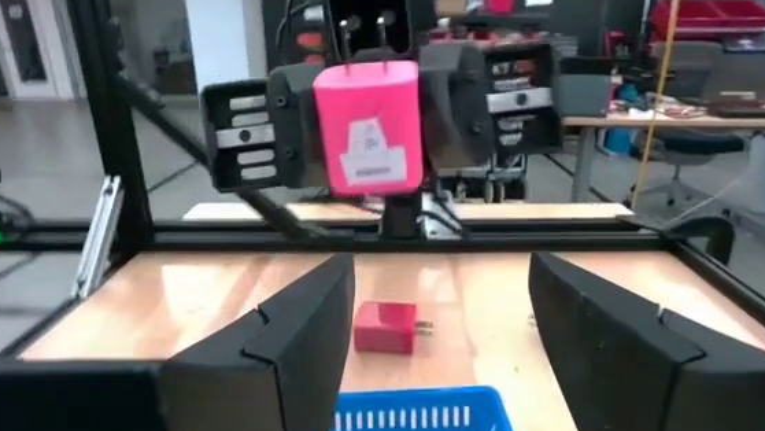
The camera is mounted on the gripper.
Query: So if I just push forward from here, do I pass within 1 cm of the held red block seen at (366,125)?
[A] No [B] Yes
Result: A
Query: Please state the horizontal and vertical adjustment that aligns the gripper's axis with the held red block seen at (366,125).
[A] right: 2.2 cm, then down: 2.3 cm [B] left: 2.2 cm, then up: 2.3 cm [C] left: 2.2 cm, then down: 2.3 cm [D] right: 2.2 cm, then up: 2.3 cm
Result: B
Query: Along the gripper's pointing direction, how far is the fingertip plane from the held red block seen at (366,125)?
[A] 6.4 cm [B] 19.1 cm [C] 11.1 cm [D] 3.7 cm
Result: A
